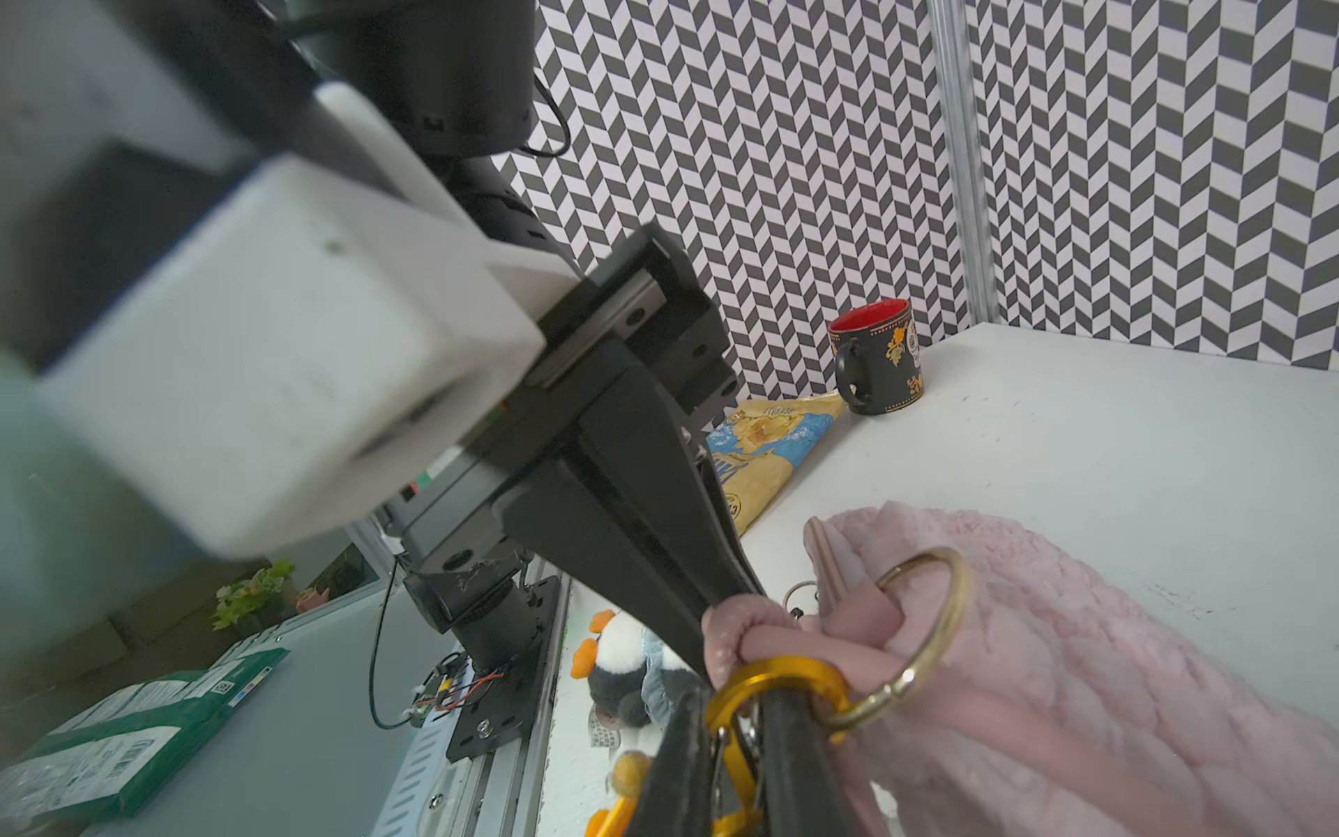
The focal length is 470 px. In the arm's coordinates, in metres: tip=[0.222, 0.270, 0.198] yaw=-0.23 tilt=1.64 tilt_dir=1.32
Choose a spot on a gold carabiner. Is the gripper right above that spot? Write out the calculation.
Gold carabiner: pixel (782, 681)
Where the gripper would land: below the image
Error right in the image: about 0.018 m
Error up in the image: about -0.005 m, ignoring height (the point only appears above the landing spot because of the viewpoint)
Image right, in the arm's axes = (cos(yaw), sin(yaw)) = (cos(-0.23), sin(-0.23)) = (0.974, -0.228)
Image up, in the arm's axes = (-sin(yaw), cos(yaw)) = (0.228, 0.974)
Move = error right * image right + error up * image up = 0.018 * (0.974, -0.228) + (-0.005) * (0.228, 0.974) = (0.016, -0.009) m
New position = tip + move = (0.222, 0.270) + (0.016, -0.009) = (0.238, 0.261) m
Distance to move = sqrt(0.016^2 + (-0.009)^2) = 0.018 m
Lined up (within 0.02 m)? 0.018 < 0.02, so yes
